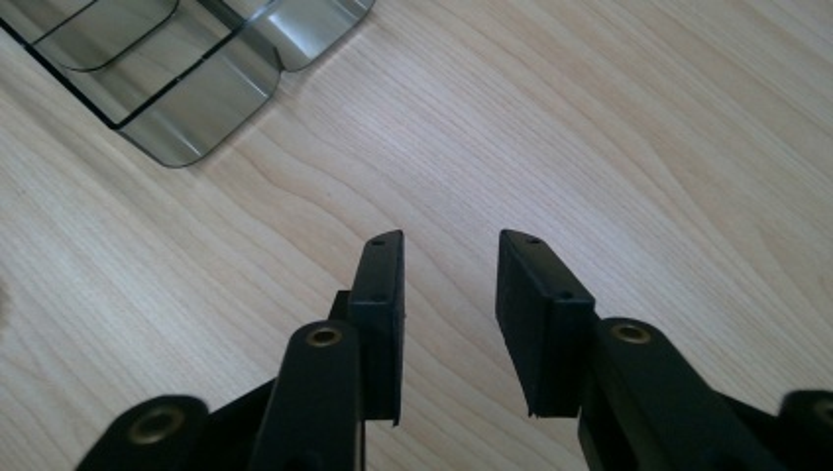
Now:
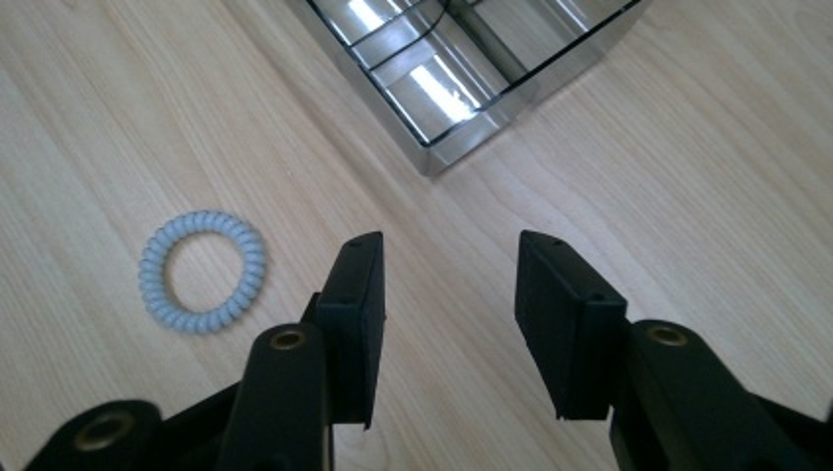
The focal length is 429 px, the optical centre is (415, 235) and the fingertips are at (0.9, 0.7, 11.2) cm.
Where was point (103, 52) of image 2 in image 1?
out of view
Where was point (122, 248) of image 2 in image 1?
out of view
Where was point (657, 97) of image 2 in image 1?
[431, 47]
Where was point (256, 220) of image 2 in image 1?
out of view
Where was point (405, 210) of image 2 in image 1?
[166, 211]
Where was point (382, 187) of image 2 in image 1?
[135, 189]
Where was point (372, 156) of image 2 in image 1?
[121, 157]
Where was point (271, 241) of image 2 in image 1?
[3, 273]
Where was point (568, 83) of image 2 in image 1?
[335, 45]
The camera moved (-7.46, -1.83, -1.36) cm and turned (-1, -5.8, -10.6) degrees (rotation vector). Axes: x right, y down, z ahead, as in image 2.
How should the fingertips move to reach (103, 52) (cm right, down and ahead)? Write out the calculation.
Same point in image 1: out of view, so can't triangulate
Depth by eye ≈ 20.4 cm
Right of the camera ≈ -15.1 cm
Down from the camera ≈ -8.8 cm
From the fingertips = (right, down, depth) - fingertips = (-15.1, -8.8, 20.4) - (0.9, 0.7, 11.2) = (-16.0, -9.5, 9.2) cm
Between the fingers? no
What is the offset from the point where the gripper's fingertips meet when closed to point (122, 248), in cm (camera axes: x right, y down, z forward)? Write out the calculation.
Same point in image 1: out of view, so can't triangulate
Depth by eye ≈ 18.6 cm
Right of the camera = (x - centre x) * depth / focal length = (122 - 415) * 18.6 / 429 = -12.7 cm
Down from the camera = (y - centre y) * depth / focal length = (248 - 235) * 18.6 / 429 = 0.6 cm
From the fingertips = (right, down, depth) - fingertips = (-12.7, 0.6, 18.6) - (0.9, 0.7, 11.2) = (-13.6, -0.1, 7.4) cm
Between the fingers? no
